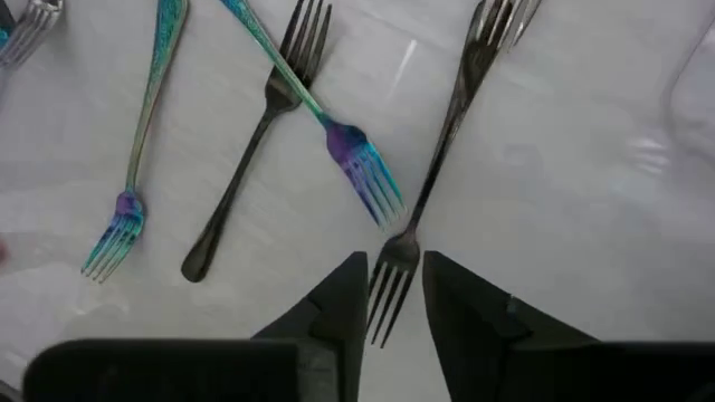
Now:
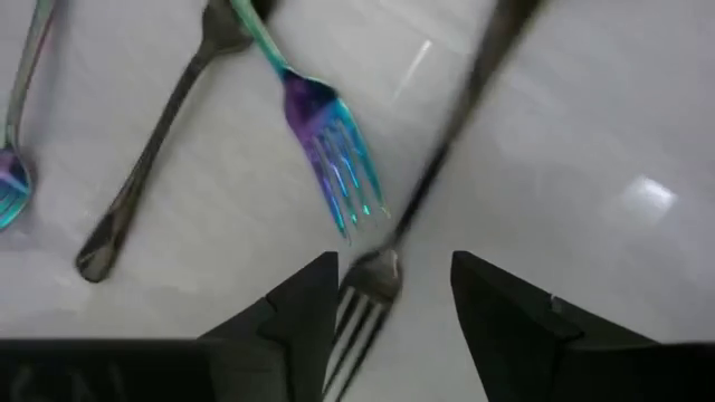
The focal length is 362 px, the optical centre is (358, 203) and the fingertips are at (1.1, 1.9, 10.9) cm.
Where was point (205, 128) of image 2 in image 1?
[271, 165]
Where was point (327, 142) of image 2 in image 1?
[361, 169]
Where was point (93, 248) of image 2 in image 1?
[191, 258]
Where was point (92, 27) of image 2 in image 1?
[184, 102]
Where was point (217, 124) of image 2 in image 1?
[278, 159]
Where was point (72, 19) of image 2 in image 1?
[167, 95]
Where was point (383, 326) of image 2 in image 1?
[410, 288]
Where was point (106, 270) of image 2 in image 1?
[202, 273]
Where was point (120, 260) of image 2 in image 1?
[212, 264]
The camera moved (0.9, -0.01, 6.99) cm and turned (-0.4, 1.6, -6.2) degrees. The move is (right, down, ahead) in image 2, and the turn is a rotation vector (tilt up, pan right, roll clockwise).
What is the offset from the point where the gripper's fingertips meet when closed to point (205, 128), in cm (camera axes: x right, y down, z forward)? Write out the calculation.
Match in image 1: (271, 165)
Lens distortion: small
With the camera's turn undone = (271, 165) rotated by (0.4, -1.6, 6.2) degrees = (265, 152)
Parallax in x = 265 - 205 = 60 px
Pixels from centre = 265 - 358 = -93 px
Depth = (focal length × move right - pixels from centre × move ahead) / parallax = (362 × 0.9 - (-93) × 6.99) / 60 = (325.8 - (-650.07)) / 60 = 975.87 / 60 = 16.3 cm
Right of the camera = (x - centre x) × depth / focal length = (205 - 358) × 16.3 / 362 = -6.9 cm
Down from the camera = (y - centre y) × depth / focal length = (128 - 203) × 16.3 / 362 = -3.4 cm
From the fingertips = (right, down, depth) - fingertips = (-6.9, -3.4, 16.3) - (1.1, 1.9, 10.9) = (-8.0, -5.3, 5.4) cm
Between the fingers? no
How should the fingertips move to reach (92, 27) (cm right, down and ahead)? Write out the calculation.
Match in image 1: (184, 102)
Lens distortion: small
With the camera's turn undone = (184, 102) rotated by (0.4, -1.6, 6.2) degrees = (183, 79)
Parallax in x = 183 - 92 = 91 px
Pixels from centre = 183 - 358 = -175 px
Depth = (focal length × move right - pixels from centre × move ahead) / parallax = (362 × 0.9 - (-175) × 6.99) / 91 = (325.8 - (-1223.25)) / 91 = 1549.05 / 91 = 17.0 cm
Right of the camera ≈ -12.7 cm
Down from the camera ≈ -8.4 cm
From the fingertips = (right, down, depth) - fingertips = (-12.7, -8.4, 17.0) - (1.1, 1.9, 10.9) = (-13.8, -10.3, 6.1) cm
Between the fingers? no
